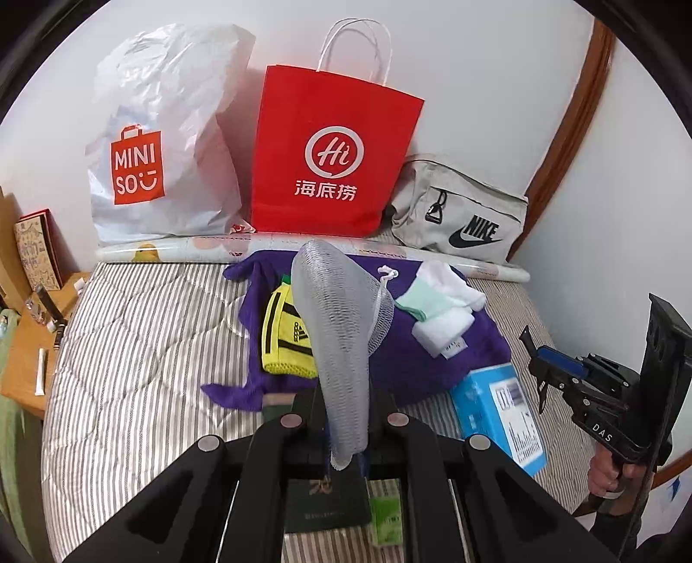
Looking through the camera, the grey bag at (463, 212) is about 438 millimetres away.
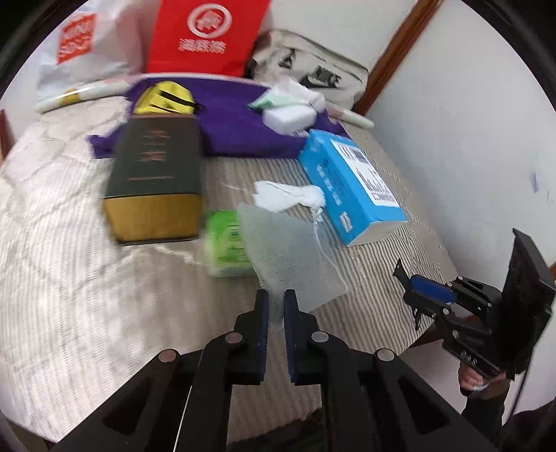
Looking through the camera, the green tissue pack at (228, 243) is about 167 millimetres away.
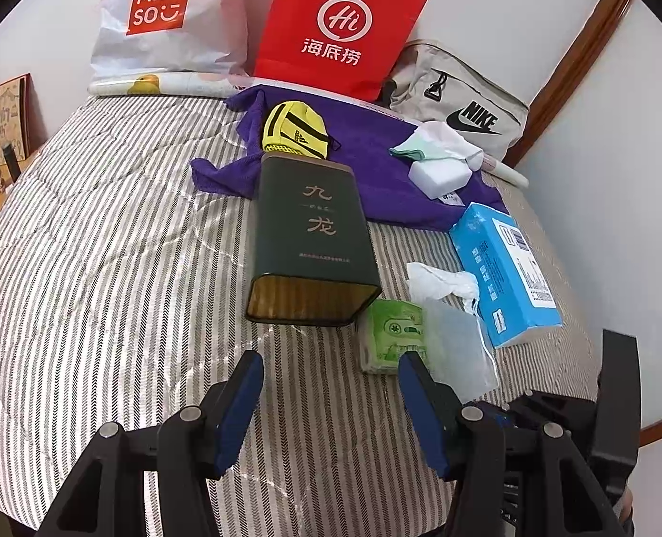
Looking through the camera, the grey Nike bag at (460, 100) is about 448 millimetres away.
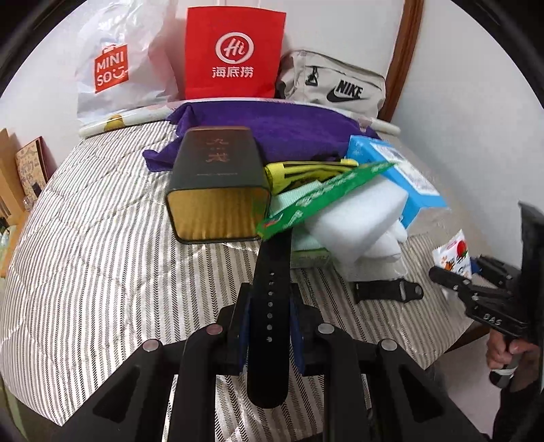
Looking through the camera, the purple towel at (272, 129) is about 354 millimetres away.
